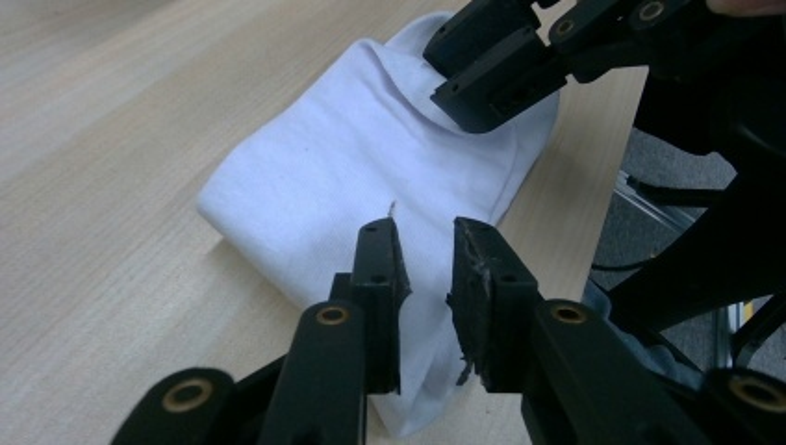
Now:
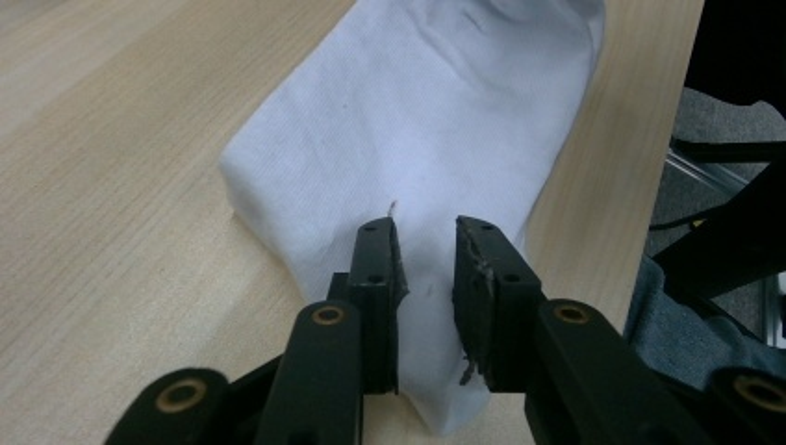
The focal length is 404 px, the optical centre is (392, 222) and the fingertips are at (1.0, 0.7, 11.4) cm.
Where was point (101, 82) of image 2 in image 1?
[132, 112]
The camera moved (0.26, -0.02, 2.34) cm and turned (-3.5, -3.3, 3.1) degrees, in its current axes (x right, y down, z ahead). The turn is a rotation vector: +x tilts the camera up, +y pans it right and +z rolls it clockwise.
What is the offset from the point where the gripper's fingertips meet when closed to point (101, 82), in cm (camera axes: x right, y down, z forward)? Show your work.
Same point in image 1: (132, 112)
Lens distortion: small
Without the rotation = (132, 112) rotated by (3.5, 3.3, -3.1) degrees = (154, 103)
Parallax in x = 154 − 101 = 53 px
Pixels from centre = 154 − 392 = -238 px
Depth = (focal length × move right − pixels from centre × move ahead) ÷ parallax = (404 × 0.26 − (-238) × 2.34) ÷ 53 = (105.04 − (-556.92)) ÷ 53 = 661.96 ÷ 53 = 12.5 cm
Right of the camera = (x − centre x) × depth ÷ focal length = (101 − 392) × 12.5 ÷ 404 = -9.0 cm
Down from the camera = (y − centre y) × depth ÷ focal length = (82 − 222) × 12.5 ÷ 404 = -4.3 cm
Offset = (right, down, depth) − fingertips = (-9.0, -4.3, 12.5) − (1.0, 0.7, 11.4) = (-10.0, -5.0, 1.1) cm
If I closed now, would that point be between the fingertips? no
